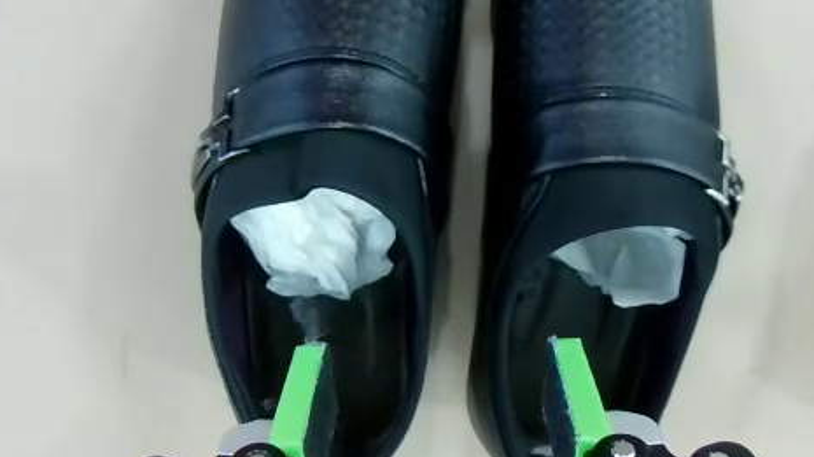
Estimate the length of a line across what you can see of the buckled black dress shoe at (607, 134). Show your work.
Physical size ≈ 7.5 cm
Opposite edges: (492, 128), (725, 142)
Apparent size = √((725 - 492)² + (142 - 128)²) = 233 px
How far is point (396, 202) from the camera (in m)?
0.168
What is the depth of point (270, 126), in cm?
16.8
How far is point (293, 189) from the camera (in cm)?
16.4
